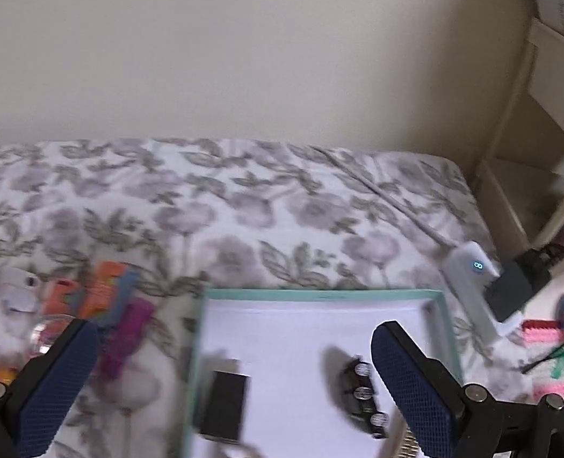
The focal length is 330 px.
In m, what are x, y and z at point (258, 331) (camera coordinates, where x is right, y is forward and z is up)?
(-0.020, 0.285, -0.091)

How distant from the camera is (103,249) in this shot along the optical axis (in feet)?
1.06

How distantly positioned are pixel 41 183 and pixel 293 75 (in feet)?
1.29

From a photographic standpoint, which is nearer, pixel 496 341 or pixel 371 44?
pixel 496 341

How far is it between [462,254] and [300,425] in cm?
24.6

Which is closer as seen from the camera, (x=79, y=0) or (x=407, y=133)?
(x=79, y=0)

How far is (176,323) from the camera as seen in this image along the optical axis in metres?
0.28

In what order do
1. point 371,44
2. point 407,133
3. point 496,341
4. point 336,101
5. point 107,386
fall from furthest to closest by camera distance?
point 407,133 → point 336,101 → point 371,44 → point 496,341 → point 107,386

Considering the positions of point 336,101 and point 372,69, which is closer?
point 372,69

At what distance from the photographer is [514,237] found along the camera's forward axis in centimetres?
40.7

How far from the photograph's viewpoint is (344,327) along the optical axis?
0.970 feet

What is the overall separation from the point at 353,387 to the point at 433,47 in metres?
0.43

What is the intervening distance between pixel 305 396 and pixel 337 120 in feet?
1.22

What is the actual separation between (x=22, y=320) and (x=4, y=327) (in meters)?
0.03

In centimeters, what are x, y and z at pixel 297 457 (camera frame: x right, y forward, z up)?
(1.9, 21.6, -17.9)

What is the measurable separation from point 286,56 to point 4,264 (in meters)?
0.45

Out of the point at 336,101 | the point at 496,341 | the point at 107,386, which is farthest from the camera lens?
the point at 336,101

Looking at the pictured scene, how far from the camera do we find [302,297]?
0.29m

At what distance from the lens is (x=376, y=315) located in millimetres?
307

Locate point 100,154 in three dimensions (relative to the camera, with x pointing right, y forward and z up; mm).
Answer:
(-264, 426, 111)

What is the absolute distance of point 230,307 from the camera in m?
0.29

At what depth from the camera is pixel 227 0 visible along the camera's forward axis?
13.25 inches

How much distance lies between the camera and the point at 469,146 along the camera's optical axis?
0.50 m
